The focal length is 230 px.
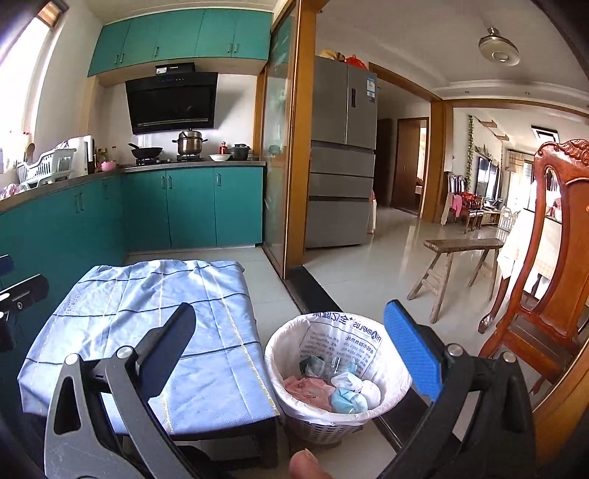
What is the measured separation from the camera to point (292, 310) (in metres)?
1.266

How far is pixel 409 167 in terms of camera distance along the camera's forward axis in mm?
4473

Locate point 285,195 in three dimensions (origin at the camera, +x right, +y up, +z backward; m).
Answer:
(-0.042, 0.286, -1.485)

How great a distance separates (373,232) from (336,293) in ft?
5.273

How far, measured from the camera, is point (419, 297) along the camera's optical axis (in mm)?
1370

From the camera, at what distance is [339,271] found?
1756mm

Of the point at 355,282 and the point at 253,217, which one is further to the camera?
the point at 253,217

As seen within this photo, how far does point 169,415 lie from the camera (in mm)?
210

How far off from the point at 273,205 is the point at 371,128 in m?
1.216

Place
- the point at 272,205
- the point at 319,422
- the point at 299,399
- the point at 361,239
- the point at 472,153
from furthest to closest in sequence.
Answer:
the point at 472,153
the point at 361,239
the point at 272,205
the point at 299,399
the point at 319,422

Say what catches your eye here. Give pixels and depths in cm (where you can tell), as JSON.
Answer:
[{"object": "table run teal kitchen cabinets", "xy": [191, 206], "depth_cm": 178.0}, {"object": "steel refrigerator", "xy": [342, 155], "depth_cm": 190.0}, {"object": "carved wooden chair", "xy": [569, 261]}, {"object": "light blue checked cloth", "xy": [126, 316], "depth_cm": 38.5}, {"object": "wooden bench", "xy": [463, 245], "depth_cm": 110.3}, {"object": "collected trash", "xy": [328, 390], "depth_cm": 39.3}]

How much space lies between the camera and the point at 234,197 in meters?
1.886

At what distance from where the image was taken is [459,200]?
3121 mm

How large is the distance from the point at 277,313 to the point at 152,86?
2.160 metres

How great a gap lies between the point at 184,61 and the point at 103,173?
1.263 meters

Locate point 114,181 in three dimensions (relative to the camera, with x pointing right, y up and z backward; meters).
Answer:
(-1.371, 0.441, -1.319)

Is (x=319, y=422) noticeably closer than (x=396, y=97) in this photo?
Yes

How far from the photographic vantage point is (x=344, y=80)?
5.427ft
